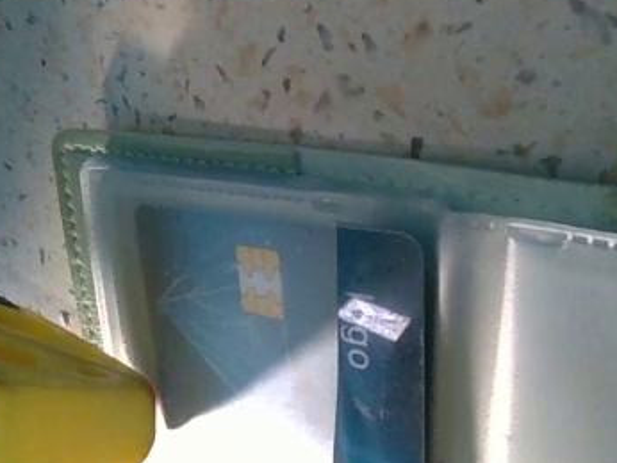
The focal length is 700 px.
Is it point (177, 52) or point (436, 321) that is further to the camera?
point (177, 52)

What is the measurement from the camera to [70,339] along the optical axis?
0.435 feet

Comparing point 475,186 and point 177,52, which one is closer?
point 475,186

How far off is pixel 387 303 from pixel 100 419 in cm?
5.3

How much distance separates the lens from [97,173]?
0.136 m

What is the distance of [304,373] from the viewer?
0.109m

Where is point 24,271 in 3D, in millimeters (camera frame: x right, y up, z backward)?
(-71, -10, -171)

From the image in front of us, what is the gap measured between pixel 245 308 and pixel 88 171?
0.158 ft

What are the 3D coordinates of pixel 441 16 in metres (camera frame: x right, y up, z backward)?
(0.016, 0.026, -0.088)

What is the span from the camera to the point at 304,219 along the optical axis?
4.02 inches

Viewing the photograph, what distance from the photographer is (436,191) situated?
0.306ft

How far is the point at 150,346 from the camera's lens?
0.134 metres

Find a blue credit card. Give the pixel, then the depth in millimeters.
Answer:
[378,376], 100 millimeters

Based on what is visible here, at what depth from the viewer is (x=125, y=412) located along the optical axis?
0.119 metres

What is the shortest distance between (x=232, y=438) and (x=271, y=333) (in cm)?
2.7

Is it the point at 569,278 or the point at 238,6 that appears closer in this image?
the point at 569,278

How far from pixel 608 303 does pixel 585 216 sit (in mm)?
10

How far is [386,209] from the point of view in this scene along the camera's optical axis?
0.310 feet
